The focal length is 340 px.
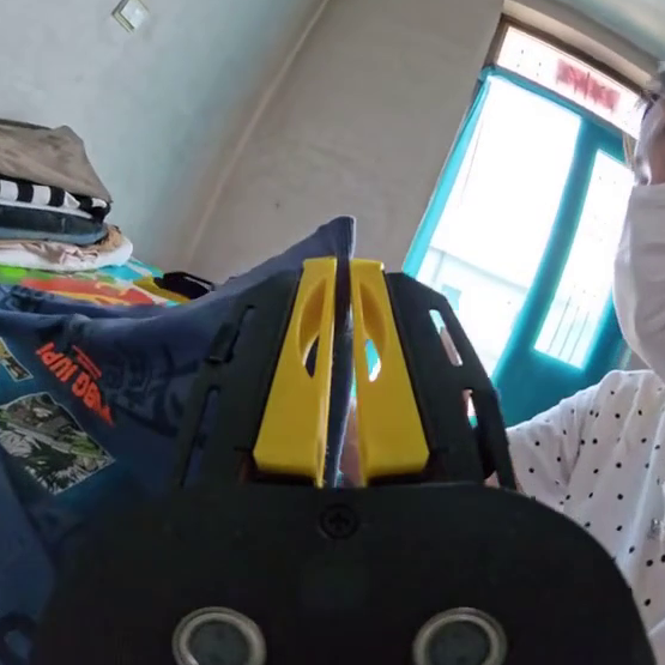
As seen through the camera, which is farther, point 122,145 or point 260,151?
point 260,151

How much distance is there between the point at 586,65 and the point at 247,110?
2258mm

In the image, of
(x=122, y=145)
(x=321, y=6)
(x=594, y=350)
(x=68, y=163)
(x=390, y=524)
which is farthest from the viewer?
(x=594, y=350)

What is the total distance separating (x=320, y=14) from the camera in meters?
1.420

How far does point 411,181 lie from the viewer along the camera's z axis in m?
1.564

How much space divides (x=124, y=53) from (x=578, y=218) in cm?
239.3

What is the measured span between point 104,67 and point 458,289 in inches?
75.74

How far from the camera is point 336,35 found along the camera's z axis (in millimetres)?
1440

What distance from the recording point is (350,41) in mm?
1437

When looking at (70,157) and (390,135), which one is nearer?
(70,157)

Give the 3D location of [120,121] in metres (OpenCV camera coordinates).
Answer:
(-0.768, -0.687, 0.887)

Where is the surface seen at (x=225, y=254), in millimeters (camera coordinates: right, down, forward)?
(-591, -410, 1766)

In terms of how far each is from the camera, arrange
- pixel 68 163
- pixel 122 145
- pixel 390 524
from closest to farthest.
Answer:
pixel 390 524 → pixel 68 163 → pixel 122 145

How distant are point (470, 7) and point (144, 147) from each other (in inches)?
79.51

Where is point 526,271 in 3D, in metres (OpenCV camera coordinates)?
(1.132, -0.314, 1.741)

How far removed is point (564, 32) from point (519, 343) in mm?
2069

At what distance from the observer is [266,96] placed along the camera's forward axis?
61.33 inches

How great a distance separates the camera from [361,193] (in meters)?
1.608

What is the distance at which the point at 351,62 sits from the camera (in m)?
1.466

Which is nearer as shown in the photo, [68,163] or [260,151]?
[68,163]

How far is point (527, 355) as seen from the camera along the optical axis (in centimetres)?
179.6

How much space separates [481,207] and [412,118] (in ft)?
2.118

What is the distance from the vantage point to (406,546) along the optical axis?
50mm
